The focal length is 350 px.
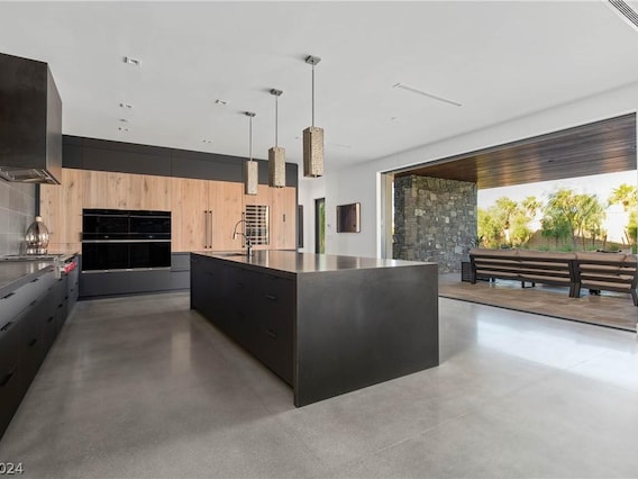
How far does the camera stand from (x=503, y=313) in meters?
4.52

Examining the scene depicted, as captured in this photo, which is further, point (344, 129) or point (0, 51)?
point (344, 129)

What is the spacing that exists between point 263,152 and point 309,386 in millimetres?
5276

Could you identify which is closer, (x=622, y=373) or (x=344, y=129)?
(x=622, y=373)

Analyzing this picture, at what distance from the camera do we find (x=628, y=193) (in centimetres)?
836

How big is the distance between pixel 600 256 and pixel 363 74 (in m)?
4.71

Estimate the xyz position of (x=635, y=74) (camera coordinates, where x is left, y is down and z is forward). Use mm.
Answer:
(-3091, -1610, 3501)

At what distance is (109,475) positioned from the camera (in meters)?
1.43

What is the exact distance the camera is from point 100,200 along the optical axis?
558 cm

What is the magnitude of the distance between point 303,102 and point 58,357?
3.51 meters

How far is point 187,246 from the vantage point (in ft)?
20.6

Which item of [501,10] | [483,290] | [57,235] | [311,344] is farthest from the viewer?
[483,290]

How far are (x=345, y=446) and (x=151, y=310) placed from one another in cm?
385

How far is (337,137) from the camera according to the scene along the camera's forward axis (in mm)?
5768

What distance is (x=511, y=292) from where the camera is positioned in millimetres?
6154

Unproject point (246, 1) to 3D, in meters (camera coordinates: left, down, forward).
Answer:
(0.50, -1.63, 2.41)

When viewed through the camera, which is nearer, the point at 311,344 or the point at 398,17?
the point at 311,344

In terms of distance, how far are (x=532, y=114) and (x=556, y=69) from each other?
132 centimetres

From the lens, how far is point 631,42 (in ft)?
9.63

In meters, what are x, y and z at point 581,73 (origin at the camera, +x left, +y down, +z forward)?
(-2.55, -1.61, 3.48)

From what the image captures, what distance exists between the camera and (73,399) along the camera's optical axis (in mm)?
2116

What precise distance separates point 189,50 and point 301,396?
289 cm

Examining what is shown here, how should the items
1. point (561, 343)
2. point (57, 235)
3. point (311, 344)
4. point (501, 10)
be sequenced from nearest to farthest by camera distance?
point (311, 344)
point (501, 10)
point (561, 343)
point (57, 235)
